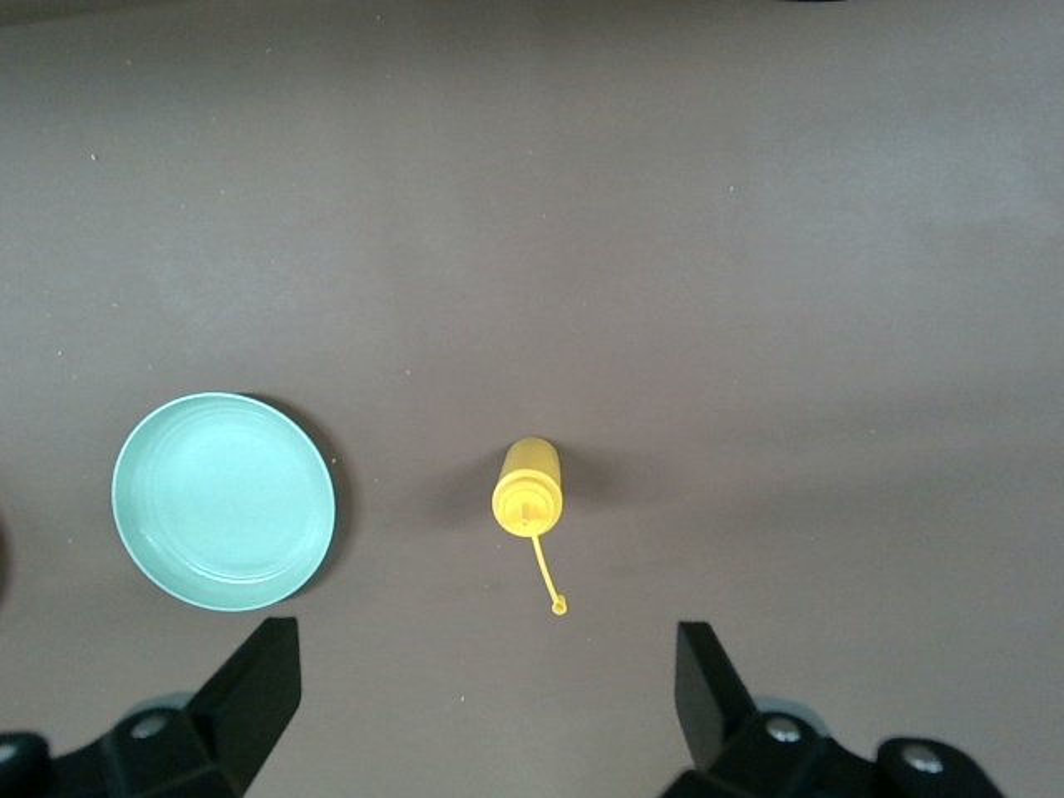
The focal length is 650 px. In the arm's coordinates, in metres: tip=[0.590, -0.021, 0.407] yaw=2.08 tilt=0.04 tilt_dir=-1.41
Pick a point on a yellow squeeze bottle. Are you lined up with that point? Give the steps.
Yellow squeeze bottle: pixel (531, 486)
Going straight down, the gripper lands at: (536, 421)
Error right in the picture: about 0.000 m
Error up in the picture: about -0.024 m
Picture right, in the arm's axes = (cos(yaw), sin(yaw)) = (cos(2.08), sin(2.08)) = (-0.487, 0.873)
Picture up, in the arm's axes = (-sin(yaw), cos(yaw)) = (-0.873, -0.487)
Move = error right * picture right + error up * picture up = 0.000 * (-0.487, 0.873) + (-0.024) * (-0.873, -0.487) = (0.021, 0.012) m
Goal = tip + move = (0.590, -0.021) + (0.021, 0.012) = (0.611, -0.009) m
Length of the move = sqrt(0.021^2 + 0.012^2) = 0.024 m
Lined up (within 0.02 m)? 0.024 >= 0.02, so no
